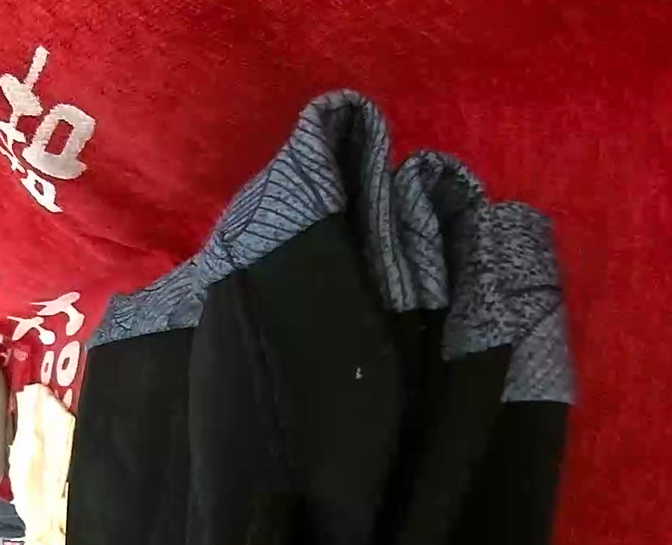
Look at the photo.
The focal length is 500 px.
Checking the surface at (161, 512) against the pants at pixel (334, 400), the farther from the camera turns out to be the surface at (161, 512).
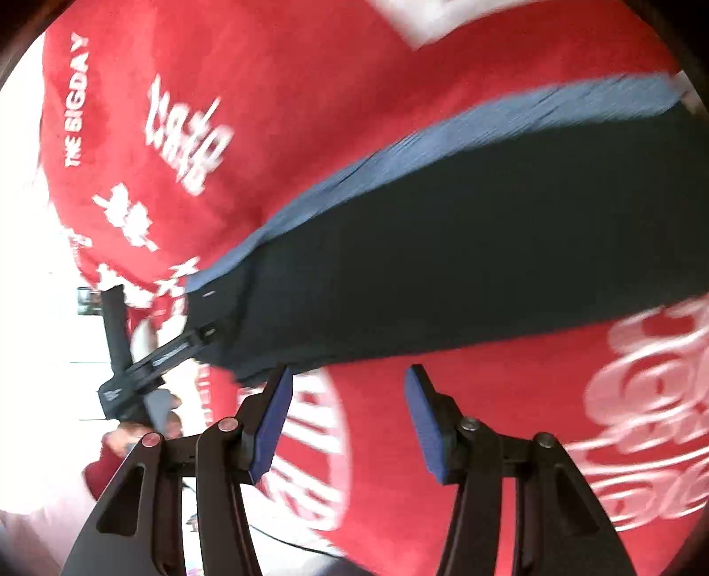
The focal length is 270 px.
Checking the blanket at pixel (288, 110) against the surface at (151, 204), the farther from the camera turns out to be the surface at (151, 204).
